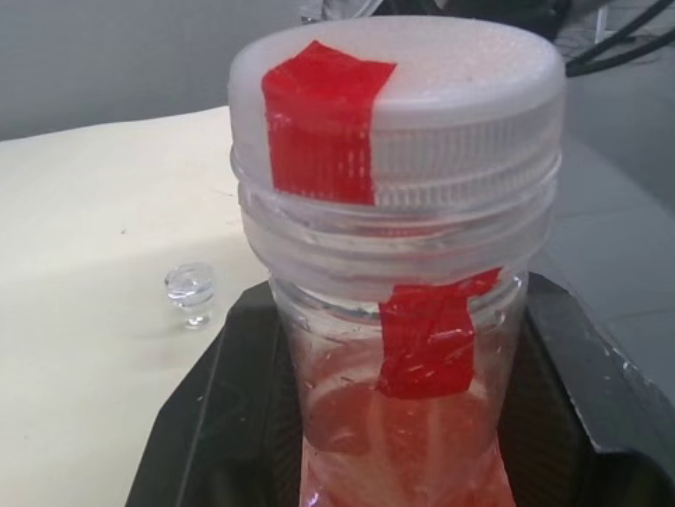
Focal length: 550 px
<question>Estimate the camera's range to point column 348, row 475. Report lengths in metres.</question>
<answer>Approximately 0.077 m.</answer>
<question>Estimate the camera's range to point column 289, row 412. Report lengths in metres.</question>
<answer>Approximately 0.068 m.</answer>
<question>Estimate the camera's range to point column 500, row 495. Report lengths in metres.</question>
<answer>Approximately 0.081 m.</answer>
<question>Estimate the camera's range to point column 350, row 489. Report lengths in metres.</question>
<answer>Approximately 0.079 m.</answer>
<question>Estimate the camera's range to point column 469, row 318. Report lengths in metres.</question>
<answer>Approximately 0.062 m.</answer>
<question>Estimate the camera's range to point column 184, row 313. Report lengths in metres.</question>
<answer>Approximately 0.325 m.</answer>
